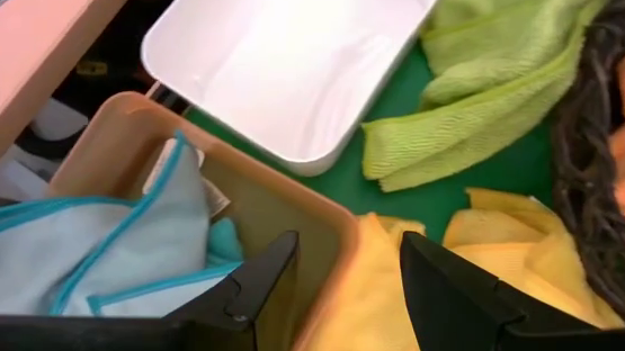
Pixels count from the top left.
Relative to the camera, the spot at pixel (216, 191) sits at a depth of 28 centimetres.
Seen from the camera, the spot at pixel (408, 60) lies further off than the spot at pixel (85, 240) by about 9 centimetres.
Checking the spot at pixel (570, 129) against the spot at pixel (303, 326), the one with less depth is the spot at pixel (570, 129).
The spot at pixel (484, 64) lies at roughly 21 centimetres from the camera.
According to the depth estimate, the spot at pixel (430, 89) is 24 centimetres from the camera.
